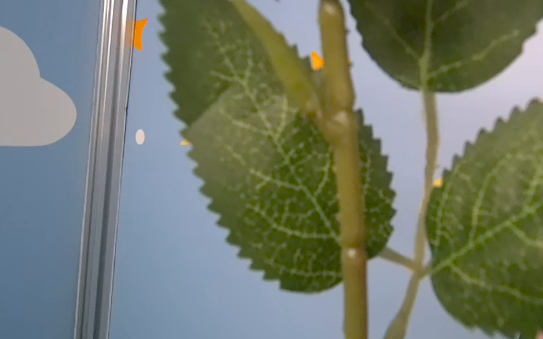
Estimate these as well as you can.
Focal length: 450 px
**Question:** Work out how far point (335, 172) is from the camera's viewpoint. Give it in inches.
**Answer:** 3.5 in

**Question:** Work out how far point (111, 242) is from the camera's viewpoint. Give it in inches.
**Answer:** 28.2 in

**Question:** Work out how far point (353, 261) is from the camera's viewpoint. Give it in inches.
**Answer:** 3.5 in

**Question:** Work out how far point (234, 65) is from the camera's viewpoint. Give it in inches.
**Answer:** 3.7 in

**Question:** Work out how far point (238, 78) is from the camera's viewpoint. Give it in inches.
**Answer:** 3.7 in

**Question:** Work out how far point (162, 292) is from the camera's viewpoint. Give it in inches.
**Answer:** 25.4 in

